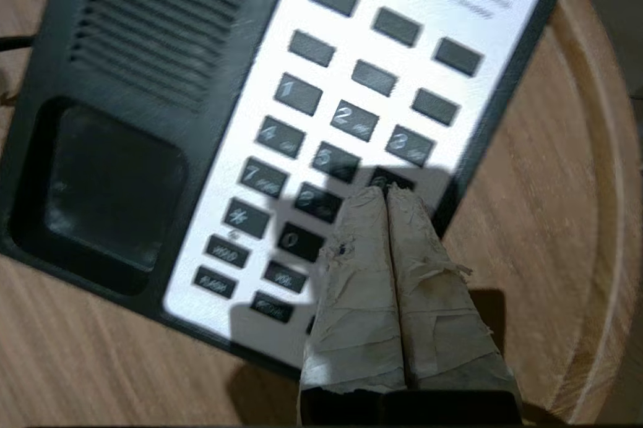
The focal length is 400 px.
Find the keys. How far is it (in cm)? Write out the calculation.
Location: (323, 158)
Edges: (316, 153), (355, 171)
Apparent size = sqrt((355 - 316)^2 + (171 - 153)^2) = 43 px
True size ≈ 1.4 cm
Distance = focal length * true size / apparent size = 400 * 1.4 / 43 = 13.0 cm
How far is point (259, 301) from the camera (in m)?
0.14
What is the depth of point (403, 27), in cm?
12.7
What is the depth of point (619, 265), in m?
0.17
